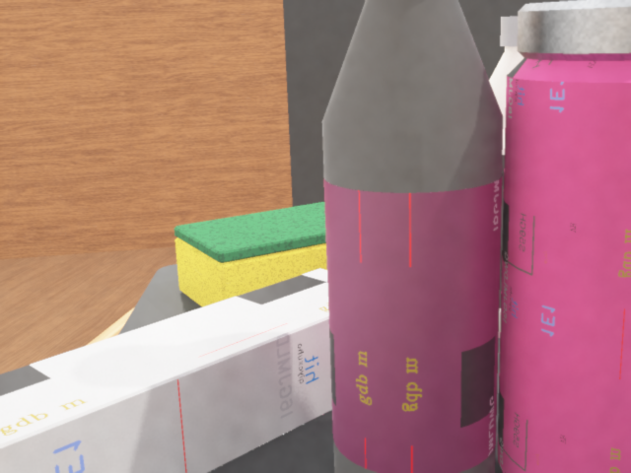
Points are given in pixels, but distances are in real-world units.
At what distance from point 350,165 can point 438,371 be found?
2.55 inches

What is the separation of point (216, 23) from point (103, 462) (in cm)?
345.4

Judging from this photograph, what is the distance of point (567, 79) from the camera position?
0.203m

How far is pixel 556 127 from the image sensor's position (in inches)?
8.18

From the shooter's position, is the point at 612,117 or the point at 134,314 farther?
the point at 134,314

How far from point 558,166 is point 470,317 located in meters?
0.050

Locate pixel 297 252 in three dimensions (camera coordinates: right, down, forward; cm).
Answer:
(-1.0, 0.9, 41.6)

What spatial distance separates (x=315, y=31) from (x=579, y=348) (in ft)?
1.951

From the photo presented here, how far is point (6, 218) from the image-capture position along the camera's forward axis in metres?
3.608

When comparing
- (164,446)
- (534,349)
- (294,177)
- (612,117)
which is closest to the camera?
(612,117)

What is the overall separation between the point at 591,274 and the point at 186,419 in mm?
136

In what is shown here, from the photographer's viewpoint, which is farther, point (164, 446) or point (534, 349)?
point (164, 446)

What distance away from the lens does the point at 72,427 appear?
23.1 centimetres

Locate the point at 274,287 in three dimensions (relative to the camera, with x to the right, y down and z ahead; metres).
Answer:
(-0.017, 0.022, 0.338)

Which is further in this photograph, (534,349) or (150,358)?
(150,358)

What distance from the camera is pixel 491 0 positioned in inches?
28.28

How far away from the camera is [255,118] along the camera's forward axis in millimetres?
3650

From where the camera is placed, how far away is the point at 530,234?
222 mm

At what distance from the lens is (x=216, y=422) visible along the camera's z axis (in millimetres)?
270

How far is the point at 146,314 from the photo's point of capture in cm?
42.5

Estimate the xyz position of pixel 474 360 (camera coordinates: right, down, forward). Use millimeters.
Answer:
(47, 36, 233)

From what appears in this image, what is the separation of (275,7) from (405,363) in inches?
137.07

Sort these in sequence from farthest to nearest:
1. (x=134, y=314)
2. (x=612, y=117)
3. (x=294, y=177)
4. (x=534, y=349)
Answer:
1. (x=294, y=177)
2. (x=134, y=314)
3. (x=534, y=349)
4. (x=612, y=117)
